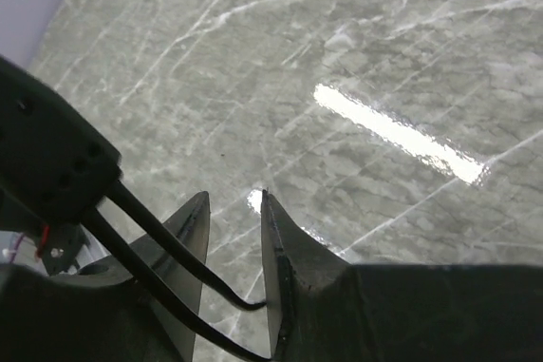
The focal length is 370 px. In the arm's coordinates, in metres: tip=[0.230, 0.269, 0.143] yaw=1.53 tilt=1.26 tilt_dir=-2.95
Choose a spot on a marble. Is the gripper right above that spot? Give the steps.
Marble: at (349, 72)
Going straight down, the gripper lands at: (356, 233)
Error right in the image ≈ 0.006 m
Error up in the image ≈ 0.119 m
Image right, in the arm's axes = (cos(yaw), sin(yaw)) = (cos(1.53), sin(1.53)) = (0.041, 0.999)
Image up, in the arm's axes = (-sin(yaw), cos(yaw)) = (-0.999, 0.041)
Move = error right · image right + error up · image up = 0.006 · (0.041, 0.999) + 0.119 · (-0.999, 0.041) = (-0.119, 0.011) m
New position = tip + move = (0.230, 0.269) + (-0.119, 0.011) = (0.111, 0.280) m
Length of the move = √((-0.119)² + 0.011²) = 0.120 m
Lined up (within 0.02 m)? 0.120 ≥ 0.02, so no
